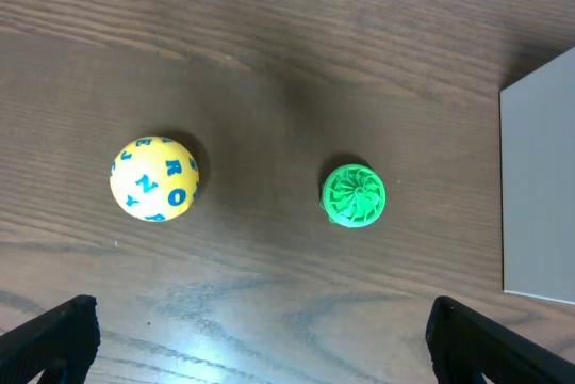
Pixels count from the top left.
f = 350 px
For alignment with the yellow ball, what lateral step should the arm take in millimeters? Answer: 71 mm to the left.
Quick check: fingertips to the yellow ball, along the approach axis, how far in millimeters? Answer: About 152 mm.
